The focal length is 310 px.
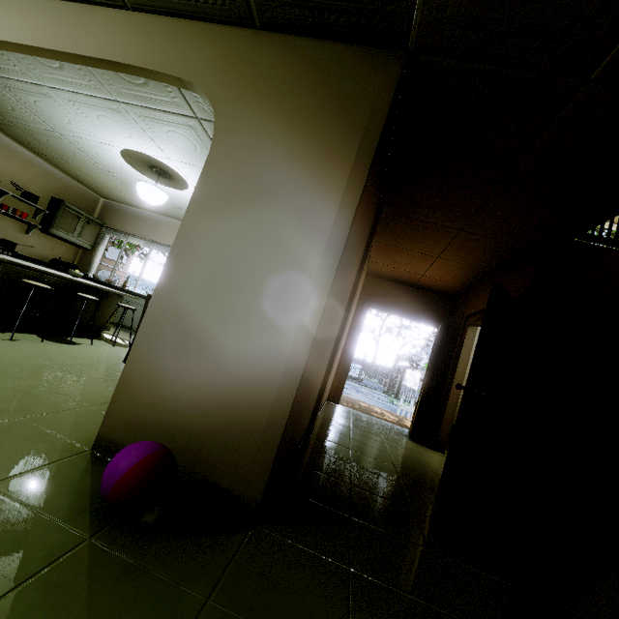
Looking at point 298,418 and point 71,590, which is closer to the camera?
point 71,590

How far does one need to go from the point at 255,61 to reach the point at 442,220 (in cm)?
253

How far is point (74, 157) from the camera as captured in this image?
18.1ft

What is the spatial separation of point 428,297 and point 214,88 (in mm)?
5512

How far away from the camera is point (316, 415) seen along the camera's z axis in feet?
11.1

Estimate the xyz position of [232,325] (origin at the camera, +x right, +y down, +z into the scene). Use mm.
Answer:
(-434, 90, 1747)

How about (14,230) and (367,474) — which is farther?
(14,230)

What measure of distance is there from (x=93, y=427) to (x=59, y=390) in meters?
0.69

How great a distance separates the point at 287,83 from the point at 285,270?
4.01ft

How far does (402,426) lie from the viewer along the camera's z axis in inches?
250

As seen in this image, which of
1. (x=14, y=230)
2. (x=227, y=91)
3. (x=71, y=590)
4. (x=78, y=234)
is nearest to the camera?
(x=71, y=590)

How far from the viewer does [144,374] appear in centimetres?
177

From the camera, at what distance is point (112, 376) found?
126 inches

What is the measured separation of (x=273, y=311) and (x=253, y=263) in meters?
0.31

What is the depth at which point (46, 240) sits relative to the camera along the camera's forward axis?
688 centimetres

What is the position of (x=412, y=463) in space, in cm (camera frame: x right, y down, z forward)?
(123, 184, 370)

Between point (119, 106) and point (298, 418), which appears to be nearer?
point (298, 418)

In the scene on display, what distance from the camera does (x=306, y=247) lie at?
1.77 meters

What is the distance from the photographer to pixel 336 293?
6.84ft

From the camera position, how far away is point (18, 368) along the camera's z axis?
2566 mm

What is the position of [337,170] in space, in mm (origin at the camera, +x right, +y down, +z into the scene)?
(162, -815, 1817)

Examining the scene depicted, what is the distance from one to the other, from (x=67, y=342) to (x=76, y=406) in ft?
7.52

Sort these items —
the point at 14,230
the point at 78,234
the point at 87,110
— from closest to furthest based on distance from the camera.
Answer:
1. the point at 87,110
2. the point at 14,230
3. the point at 78,234
